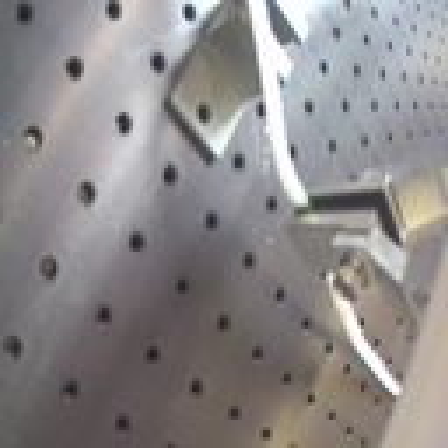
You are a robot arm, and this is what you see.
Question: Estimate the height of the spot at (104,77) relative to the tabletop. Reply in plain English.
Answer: The spot at (104,77) is 0.000 m above the tabletop.

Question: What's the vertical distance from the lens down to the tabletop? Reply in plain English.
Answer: The lens's height over the tabletop is 0.129 m.

